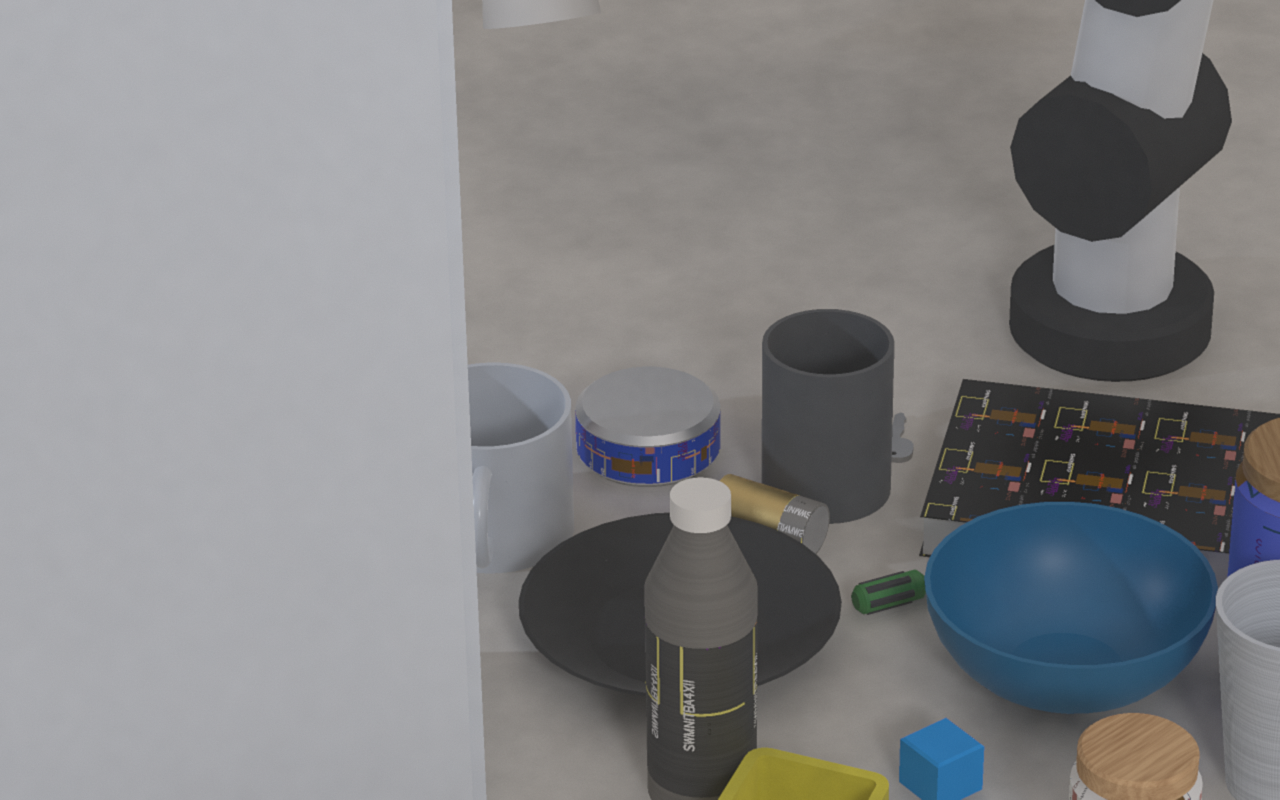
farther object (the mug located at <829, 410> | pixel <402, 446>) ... The mug located at <829, 410>
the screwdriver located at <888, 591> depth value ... 2.11 m
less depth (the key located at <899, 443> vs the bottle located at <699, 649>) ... The bottle
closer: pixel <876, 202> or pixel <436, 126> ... Pixel <436, 126>
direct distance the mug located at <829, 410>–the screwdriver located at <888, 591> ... 0.11 m
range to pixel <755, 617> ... 1.92 m
